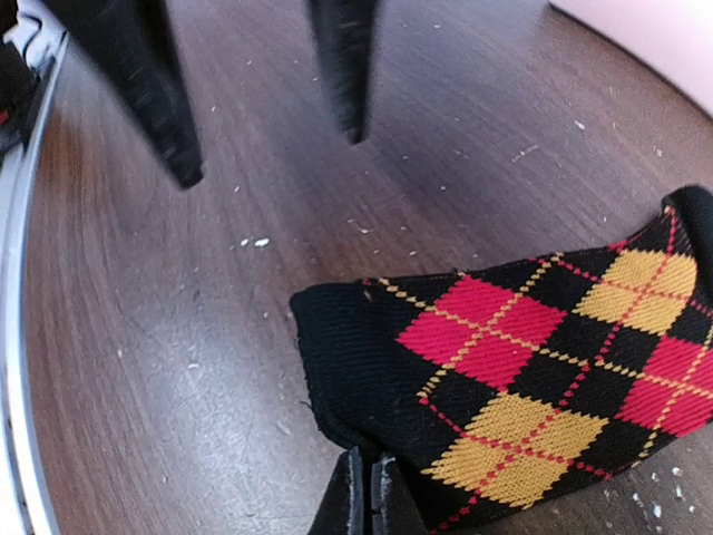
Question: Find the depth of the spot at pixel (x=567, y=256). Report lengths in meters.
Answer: 0.120 meters

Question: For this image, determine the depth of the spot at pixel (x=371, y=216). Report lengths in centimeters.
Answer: 14.0 centimeters

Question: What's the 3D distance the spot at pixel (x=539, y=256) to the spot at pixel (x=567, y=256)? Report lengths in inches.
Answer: 0.4 inches

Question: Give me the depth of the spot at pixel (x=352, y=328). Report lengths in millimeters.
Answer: 113 millimeters

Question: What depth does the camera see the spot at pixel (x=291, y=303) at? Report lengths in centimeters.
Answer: 12.3 centimeters

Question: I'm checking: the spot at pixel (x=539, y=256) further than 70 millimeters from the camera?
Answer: Yes

